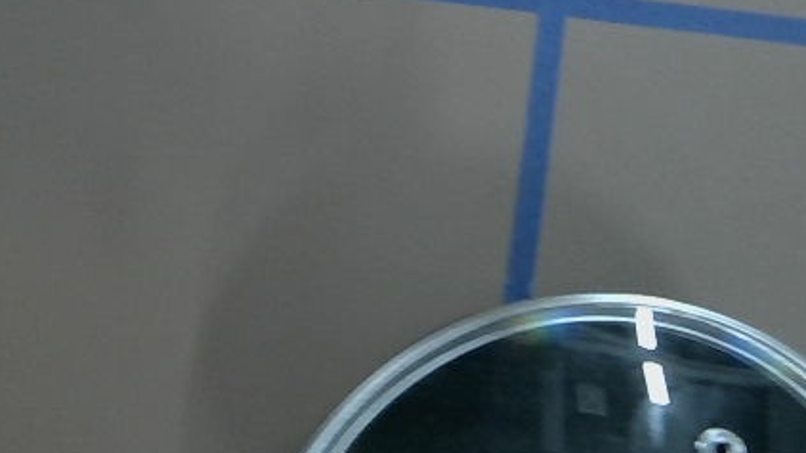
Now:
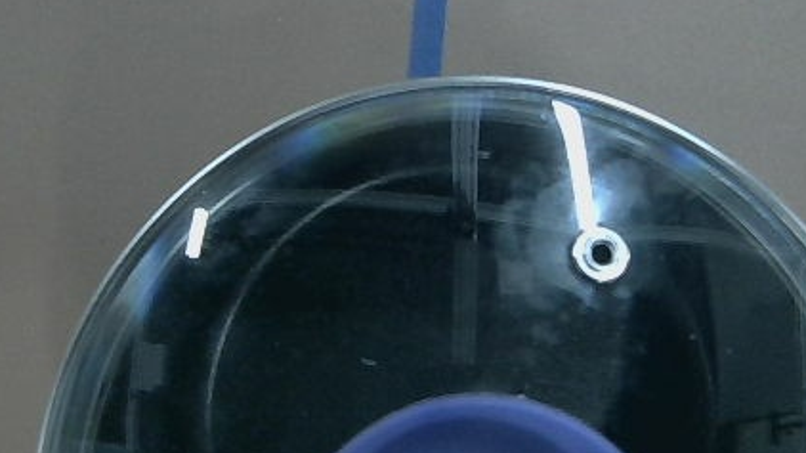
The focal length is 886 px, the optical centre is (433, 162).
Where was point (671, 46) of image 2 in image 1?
[740, 220]
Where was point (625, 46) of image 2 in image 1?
[701, 218]
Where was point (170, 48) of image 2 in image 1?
[306, 202]
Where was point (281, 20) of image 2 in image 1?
[404, 181]
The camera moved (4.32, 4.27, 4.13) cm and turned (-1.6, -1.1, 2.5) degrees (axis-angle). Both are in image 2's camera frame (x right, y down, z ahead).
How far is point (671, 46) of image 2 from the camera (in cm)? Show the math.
Same point in image 1: (740, 220)
Lens distortion: small
With the camera's turn undone = (740, 220) rotated by (1.6, 1.1, -2.5) degrees = (761, 182)
Parallax in y = 182 - 46 = 136 px
Pixels from centre = 182 - 162 = 20 px
Depth = (focal length * move down - pixels from centre * move ahead) / parallax = (886 * 4.27 - 20 * 4.13) / 136 = (3783.22 - 82.6) / 136 = 3700.62 / 136 = 27.2 cm
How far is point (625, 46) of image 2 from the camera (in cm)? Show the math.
Same point in image 1: (701, 218)
Lens distortion: small
With the camera's turn undone = (701, 218) rotated by (1.6, 1.1, -2.5) degrees = (721, 181)
Parallax in y = 181 - 46 = 135 px
Pixels from centre = 181 - 162 = 19 px
Depth = (focal length * move down - pixels from centre * move ahead) / parallax = (886 * 4.27 - 19 * 4.13) / 135 = (3783.22 - 78.47) / 135 = 3704.75 / 135 = 27.4 cm
